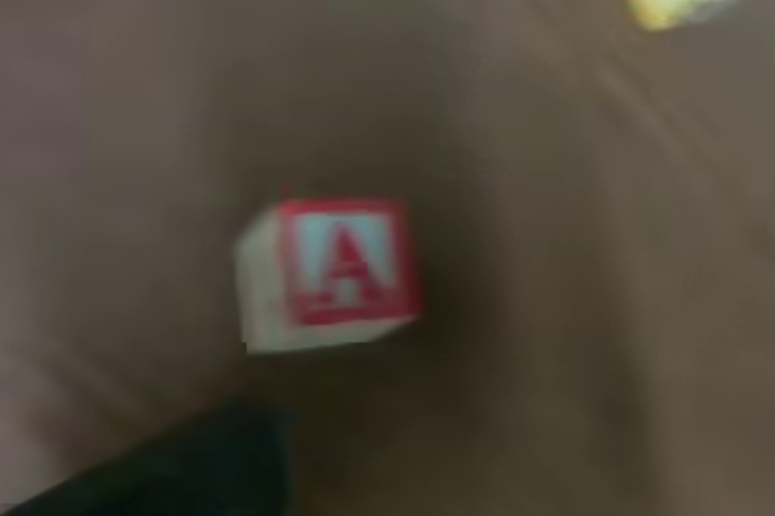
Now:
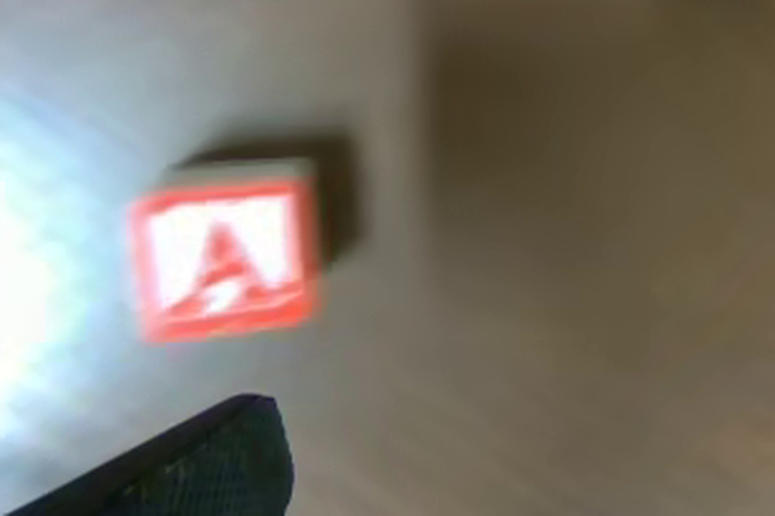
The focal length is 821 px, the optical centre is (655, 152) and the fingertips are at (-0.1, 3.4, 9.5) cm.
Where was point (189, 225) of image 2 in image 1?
[321, 223]
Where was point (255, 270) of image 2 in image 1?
[368, 274]
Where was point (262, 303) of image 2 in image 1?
[375, 303]
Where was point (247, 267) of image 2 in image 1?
[363, 270]
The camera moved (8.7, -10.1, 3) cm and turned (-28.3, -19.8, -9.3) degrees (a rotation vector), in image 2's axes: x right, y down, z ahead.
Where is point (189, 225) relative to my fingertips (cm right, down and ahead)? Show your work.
Same point in image 1: (321, 223)
Lens distortion: small
Without the rotation = (321, 223) rotated by (28.3, 19.8, 9.3) degrees = (637, -229)
Parallax in y = -229 - 225 = -454 px
Pixels from centre = -229 - 152 = -381 px
Depth = (focal length * move down - pixels from centre * move ahead) / parallax = (821 * (-10.1) - (-381) * 3) / (-454) = (-8292.1 - (-1143)) / (-454) = -7149.1 / (-454) = 15.7 cm
Right of the camera = (x - centre x) * depth / focal length = (189 - 655) * 15.7 / 821 = -8.9 cm
Down from the camera = (y - centre y) * depth / focal length = (225 - 152) * 15.7 / 821 = 1.4 cm
Offset = (right, down, depth) - fingertips = (-8.9, 1.4, 15.7) - (-0.1, 3.4, 9.5) = (-8.8, -2.0, 6.2) cm
Is that point where the fingertips would close? no
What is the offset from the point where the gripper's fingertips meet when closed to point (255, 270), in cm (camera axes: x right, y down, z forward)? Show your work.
Same point in image 1: (368, 274)
Lens distortion: small
Without the rotation = (368, 274) rotated by (28.3, 19.8, 9.3) degrees = (677, -168)
Parallax in y = -168 - 270 = -438 px
Pixels from centre = -168 - 152 = -320 px
Depth = (focal length * move down - pixels from centre * move ahead) / parallax = (821 * (-10.1) - (-320) * 3) / (-438) = (-8292.1 - (-960)) / (-438) = -7332.1 / (-438) = 16.7 cm
Right of the camera = (x - centre x) * depth / focal length = (255 - 655) * 16.7 / 821 = -8.1 cm
Down from the camera = (y - centre y) * depth / focal length = (270 - 152) * 16.7 / 821 = 2.4 cm
Offset = (right, down, depth) - fingertips = (-8.1, 2.4, 16.7) - (-0.1, 3.4, 9.5) = (-8.0, -1.0, 7.2) cm
Is that point where the fingertips would close? no
